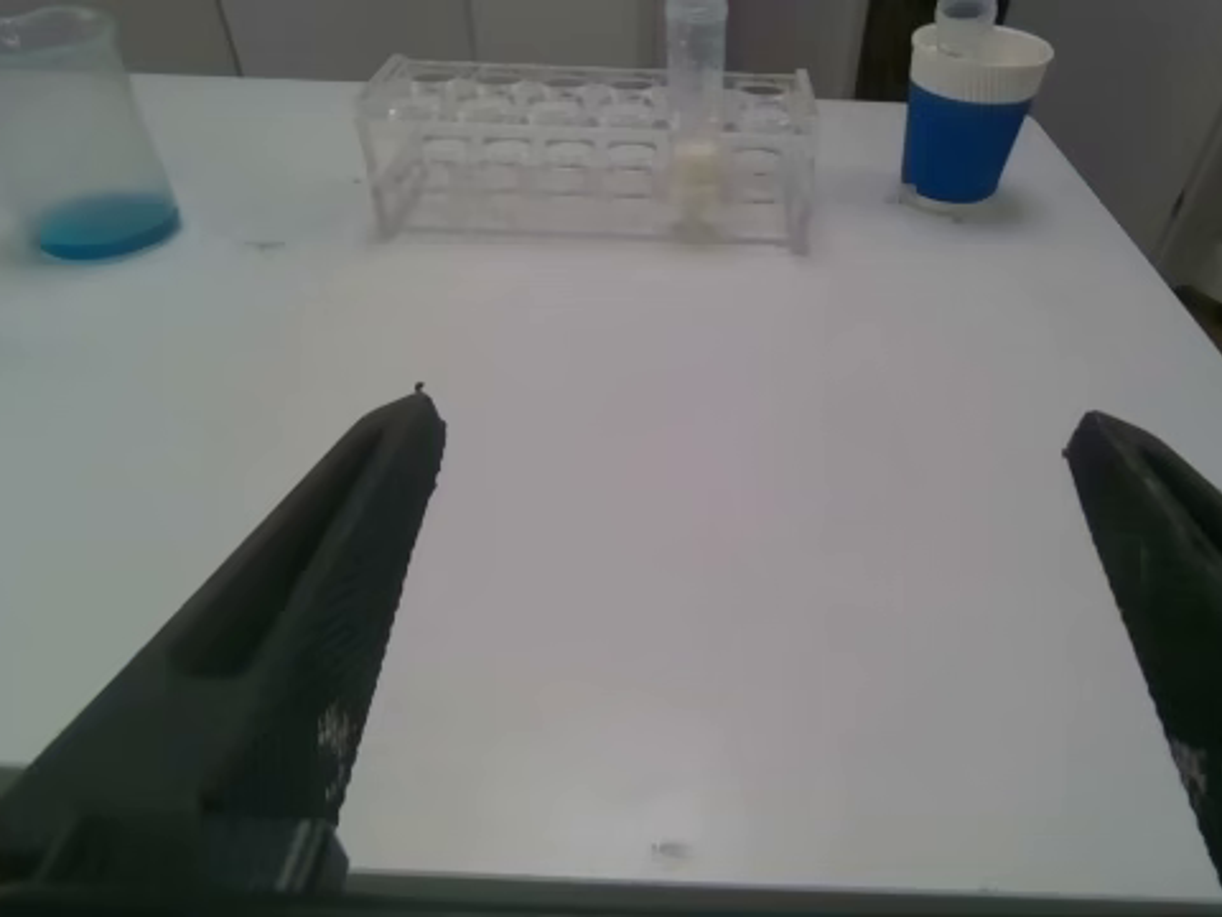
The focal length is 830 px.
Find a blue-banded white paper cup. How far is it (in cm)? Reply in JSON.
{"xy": [973, 92], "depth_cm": 44.8}
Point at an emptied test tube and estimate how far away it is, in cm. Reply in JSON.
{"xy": [688, 77], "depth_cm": 42.3}
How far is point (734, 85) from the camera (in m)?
0.465
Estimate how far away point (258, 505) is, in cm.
30.9
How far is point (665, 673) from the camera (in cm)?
25.9
